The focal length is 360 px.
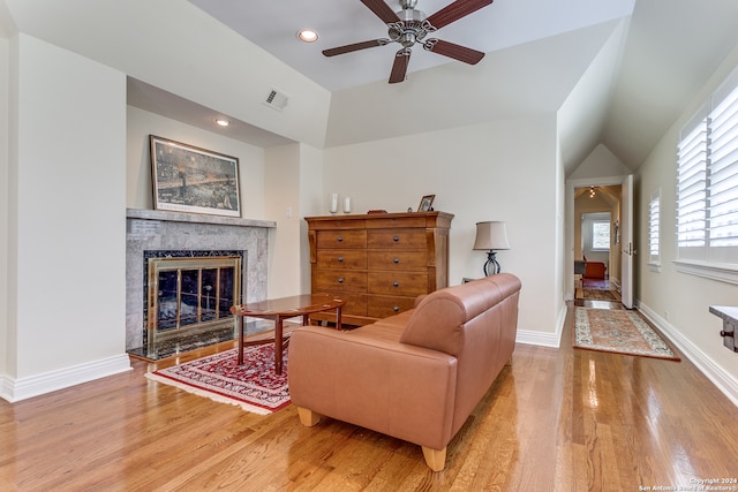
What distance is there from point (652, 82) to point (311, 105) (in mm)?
3535

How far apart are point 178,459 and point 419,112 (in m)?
3.67

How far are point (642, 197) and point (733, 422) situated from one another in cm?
455

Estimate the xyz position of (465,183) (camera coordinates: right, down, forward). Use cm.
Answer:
(107, -69, 396)

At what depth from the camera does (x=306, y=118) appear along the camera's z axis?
13.7 ft

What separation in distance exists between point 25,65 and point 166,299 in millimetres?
2134

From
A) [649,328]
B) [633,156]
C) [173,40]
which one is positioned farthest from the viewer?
[633,156]

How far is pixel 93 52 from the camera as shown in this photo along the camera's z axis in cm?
254

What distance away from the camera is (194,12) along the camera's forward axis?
8.70 feet

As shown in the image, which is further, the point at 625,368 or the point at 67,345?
the point at 625,368

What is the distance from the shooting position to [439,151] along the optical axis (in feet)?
13.4

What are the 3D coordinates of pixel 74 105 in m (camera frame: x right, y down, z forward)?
(-2.06, -0.98, 2.49)

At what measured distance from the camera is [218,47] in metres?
2.96

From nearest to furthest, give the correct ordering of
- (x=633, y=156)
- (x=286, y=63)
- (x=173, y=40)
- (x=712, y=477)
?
1. (x=712, y=477)
2. (x=173, y=40)
3. (x=286, y=63)
4. (x=633, y=156)

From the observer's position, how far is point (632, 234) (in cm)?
582

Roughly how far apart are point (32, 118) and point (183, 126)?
155cm

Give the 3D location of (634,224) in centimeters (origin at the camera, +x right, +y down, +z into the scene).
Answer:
(471, -39, 630)

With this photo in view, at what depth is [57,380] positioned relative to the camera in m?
2.40

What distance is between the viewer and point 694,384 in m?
2.58

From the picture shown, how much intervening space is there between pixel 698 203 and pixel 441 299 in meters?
3.01

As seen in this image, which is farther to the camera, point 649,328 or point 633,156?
point 633,156

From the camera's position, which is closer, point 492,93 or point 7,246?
point 7,246

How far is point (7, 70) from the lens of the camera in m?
2.33
